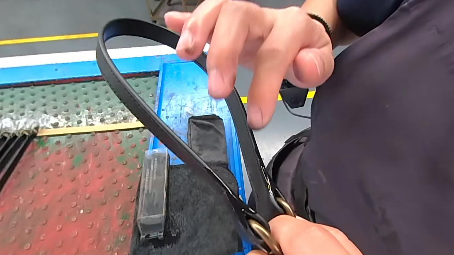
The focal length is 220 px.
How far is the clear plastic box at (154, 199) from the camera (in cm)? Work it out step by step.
Edges: (155, 149), (149, 238)
Actual span: about 15.4 cm
Span in pixels = sqrt((155 - 149)^2 + (238 - 149)^2) = 89 px
Depth = focal length * actual span / span in pixels = 220 * 15.4 / 89 = 38.1 cm
